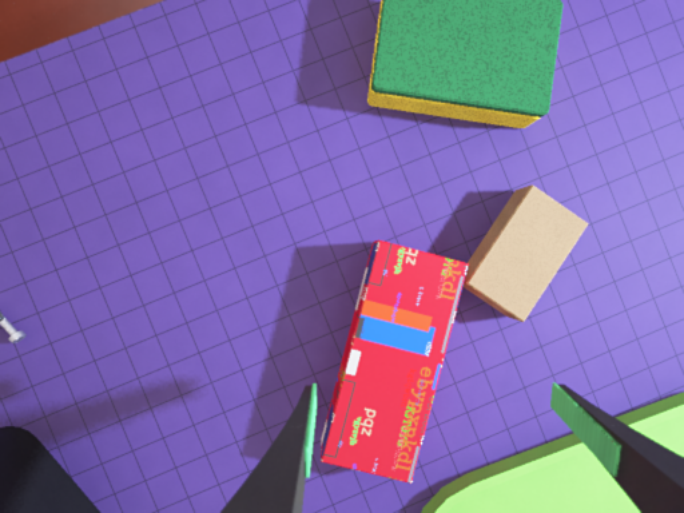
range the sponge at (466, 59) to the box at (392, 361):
17 centimeters
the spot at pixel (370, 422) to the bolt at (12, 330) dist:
21 centimeters
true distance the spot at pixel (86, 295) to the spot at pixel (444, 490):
24 centimeters
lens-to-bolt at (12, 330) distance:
24 centimeters
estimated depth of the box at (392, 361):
22 centimeters
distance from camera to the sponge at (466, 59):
22 centimeters
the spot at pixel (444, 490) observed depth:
25 centimeters
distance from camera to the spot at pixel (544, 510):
25 centimeters
